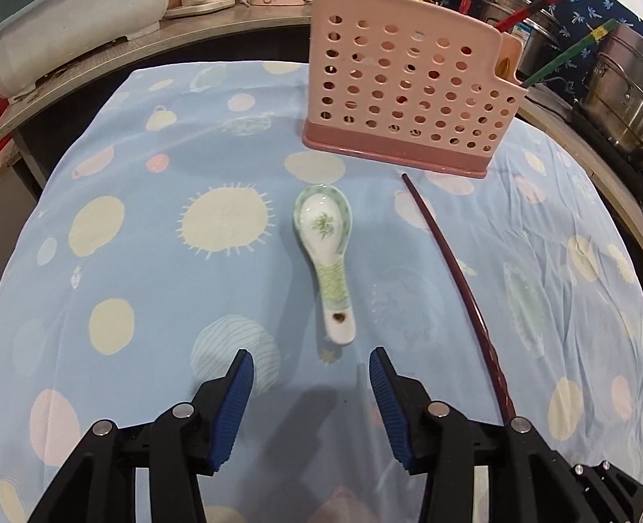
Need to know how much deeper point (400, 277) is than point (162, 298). Depth-wise, point (400, 277) exceeds point (162, 298) by 2.5 cm.
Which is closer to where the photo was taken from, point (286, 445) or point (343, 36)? Between point (286, 445) and point (343, 36), the lens is nearest to point (286, 445).
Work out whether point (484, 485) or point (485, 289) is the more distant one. Looking at point (484, 485) and point (485, 289), the one further back is point (485, 289).
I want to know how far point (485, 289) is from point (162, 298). The Euclidean distance from point (485, 289) to point (162, 298) measures 21.1 cm.
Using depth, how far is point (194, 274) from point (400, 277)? The distance separating point (194, 274) and point (400, 277) is roughly 12.6 cm.
